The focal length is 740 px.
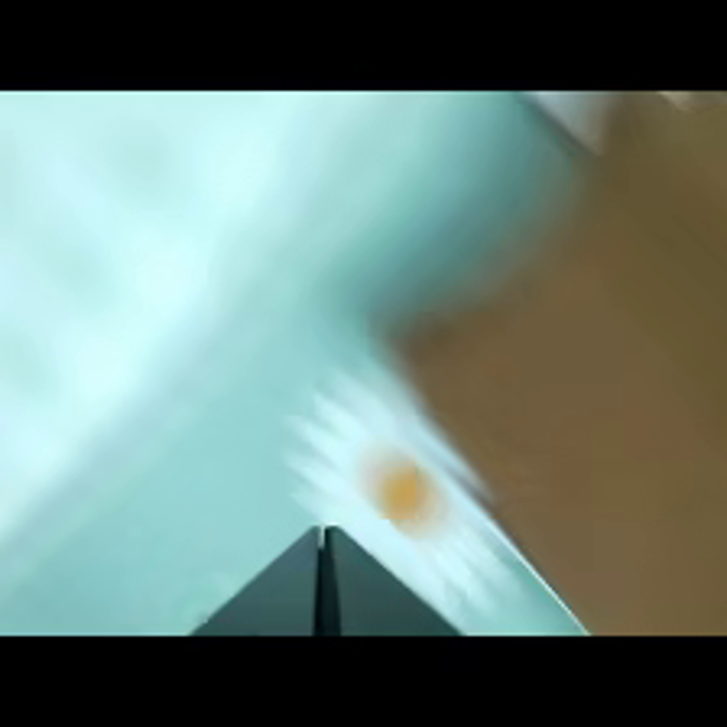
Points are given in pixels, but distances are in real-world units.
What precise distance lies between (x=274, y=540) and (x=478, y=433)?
0.149 metres

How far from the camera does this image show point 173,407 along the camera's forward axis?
46.4 cm

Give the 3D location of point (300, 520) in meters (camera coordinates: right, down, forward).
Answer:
(-0.010, 0.073, 0.461)

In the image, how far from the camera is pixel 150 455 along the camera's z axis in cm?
47.6

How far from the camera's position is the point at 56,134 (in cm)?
41.8

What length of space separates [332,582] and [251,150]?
0.309 m

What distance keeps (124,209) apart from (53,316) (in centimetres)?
8.4

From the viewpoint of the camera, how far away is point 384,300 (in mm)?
419

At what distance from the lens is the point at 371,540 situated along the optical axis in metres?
0.452

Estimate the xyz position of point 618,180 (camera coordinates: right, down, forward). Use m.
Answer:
(0.148, -0.110, 0.365)

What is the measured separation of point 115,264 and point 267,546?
19.7cm

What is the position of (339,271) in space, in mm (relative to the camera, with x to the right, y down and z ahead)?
(13, -76, 422)

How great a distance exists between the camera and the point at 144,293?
0.439m

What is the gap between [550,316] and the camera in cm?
38.7

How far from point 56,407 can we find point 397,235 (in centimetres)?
24.3

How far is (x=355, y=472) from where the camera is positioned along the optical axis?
445 mm

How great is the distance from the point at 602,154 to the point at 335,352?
172 millimetres

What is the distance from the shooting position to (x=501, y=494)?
1.329 feet

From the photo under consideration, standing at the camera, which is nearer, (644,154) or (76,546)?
(644,154)
